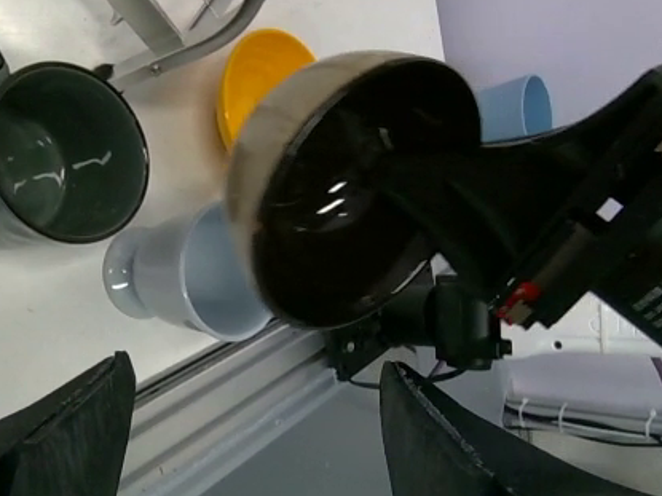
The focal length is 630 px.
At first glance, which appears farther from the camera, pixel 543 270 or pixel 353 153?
pixel 353 153

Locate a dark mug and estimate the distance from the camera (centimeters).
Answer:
(45,173), 37.2 centimeters

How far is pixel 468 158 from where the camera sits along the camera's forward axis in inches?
10.27

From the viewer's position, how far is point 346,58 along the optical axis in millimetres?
228

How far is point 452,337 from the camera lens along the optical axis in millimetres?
567

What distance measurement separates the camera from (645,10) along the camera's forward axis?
2.324 feet

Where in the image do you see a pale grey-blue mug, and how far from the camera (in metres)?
[179, 273], 0.344 metres

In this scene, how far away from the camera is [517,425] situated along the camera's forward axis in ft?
3.000

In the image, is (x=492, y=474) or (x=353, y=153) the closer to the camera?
(x=492, y=474)

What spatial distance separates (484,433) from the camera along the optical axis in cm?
9.6

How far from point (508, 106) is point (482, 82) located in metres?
0.179

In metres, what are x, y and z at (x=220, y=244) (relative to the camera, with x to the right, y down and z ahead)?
(-0.074, -0.002, 0.417)

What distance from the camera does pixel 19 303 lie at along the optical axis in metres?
0.364

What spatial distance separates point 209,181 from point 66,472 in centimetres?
40.5

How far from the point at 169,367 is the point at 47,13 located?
251 mm

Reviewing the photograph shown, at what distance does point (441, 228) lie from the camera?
27.3 centimetres

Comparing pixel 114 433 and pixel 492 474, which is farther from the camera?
pixel 114 433

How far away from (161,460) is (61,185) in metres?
0.207

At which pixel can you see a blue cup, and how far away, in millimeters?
(509,104), 663 millimeters

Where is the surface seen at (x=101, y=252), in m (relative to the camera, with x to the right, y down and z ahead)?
(-0.155, 0.003, 0.411)
